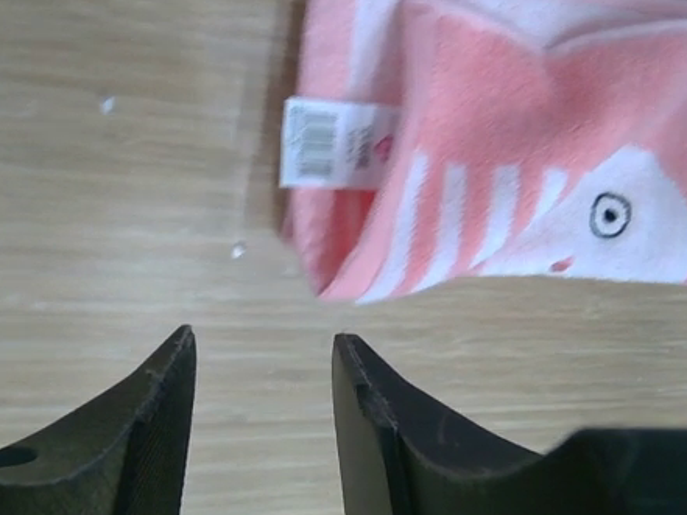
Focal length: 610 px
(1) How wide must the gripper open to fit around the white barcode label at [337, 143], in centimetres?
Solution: I'd put it at 4 cm.
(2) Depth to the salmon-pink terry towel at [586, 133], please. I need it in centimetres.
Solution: The salmon-pink terry towel at [586, 133] sits about 23 cm away.
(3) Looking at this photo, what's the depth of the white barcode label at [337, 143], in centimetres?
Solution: Roughly 22 cm from the viewpoint.
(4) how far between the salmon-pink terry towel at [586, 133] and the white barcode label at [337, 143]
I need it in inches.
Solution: Estimated: 4 in.
